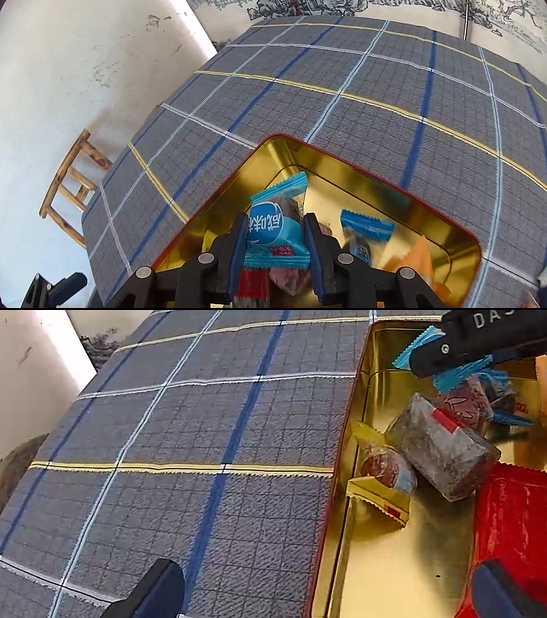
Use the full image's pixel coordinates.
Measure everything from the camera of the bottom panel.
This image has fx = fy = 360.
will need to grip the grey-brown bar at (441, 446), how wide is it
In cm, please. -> Around 3.6 cm.
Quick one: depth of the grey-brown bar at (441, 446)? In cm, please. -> Around 19.4 cm.
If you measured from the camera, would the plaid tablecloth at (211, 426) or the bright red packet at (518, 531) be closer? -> The bright red packet.
